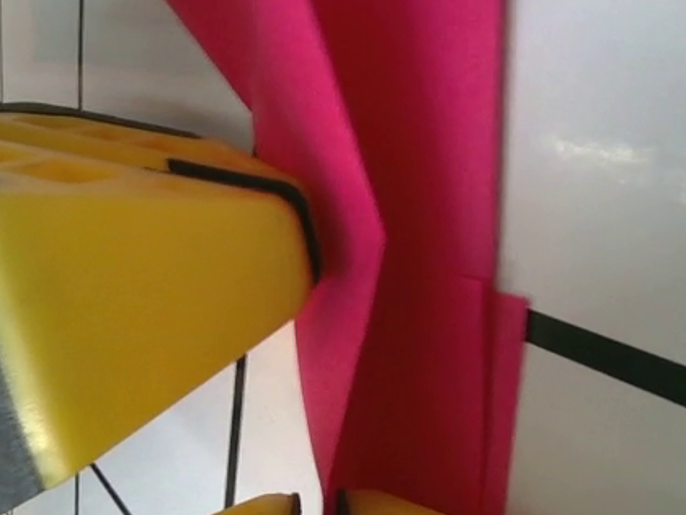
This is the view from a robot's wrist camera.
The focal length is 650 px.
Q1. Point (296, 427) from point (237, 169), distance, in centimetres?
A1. The estimated distance from point (237, 169) to point (296, 427) is 4.8 cm.

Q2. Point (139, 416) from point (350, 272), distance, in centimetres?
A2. The estimated distance from point (350, 272) to point (139, 416) is 3.4 cm.

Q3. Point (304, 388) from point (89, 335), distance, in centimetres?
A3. The estimated distance from point (89, 335) to point (304, 388) is 4.1 cm.

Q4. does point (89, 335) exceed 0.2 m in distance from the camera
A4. No.

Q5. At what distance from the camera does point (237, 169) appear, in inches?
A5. From where the picture was taken, point (237, 169) is about 3.8 in away.

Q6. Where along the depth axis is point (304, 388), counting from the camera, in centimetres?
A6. Measured from the camera, point (304, 388) is 10.2 cm away.

